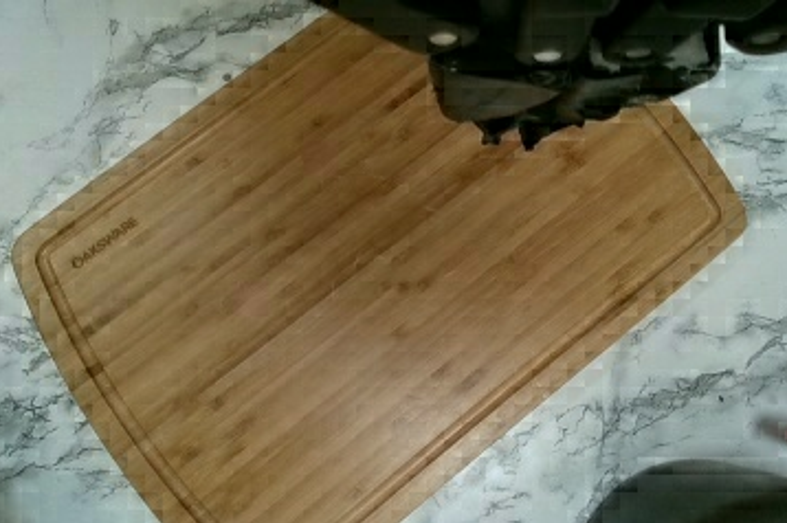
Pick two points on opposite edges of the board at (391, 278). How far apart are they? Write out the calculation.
True size ≈ 29.4 cm
Endpoints: (242, 76), (505, 432)
Size in the image = √((505 − 242)² + (432 − 76)²) = 443 px
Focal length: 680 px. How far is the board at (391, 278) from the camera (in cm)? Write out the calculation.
Distance from the camera = focal length × true size ÷ size in the image = 680 × 29.4 ÷ 443 = 45.1 cm
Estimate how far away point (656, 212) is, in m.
0.44
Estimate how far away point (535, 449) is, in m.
0.42
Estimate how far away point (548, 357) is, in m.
0.42
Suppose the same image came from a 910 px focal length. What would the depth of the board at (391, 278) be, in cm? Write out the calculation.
Distance from the camera = focal length × true size ÷ size in the image = 910 × 29.4 ÷ 443 = 60.4 cm
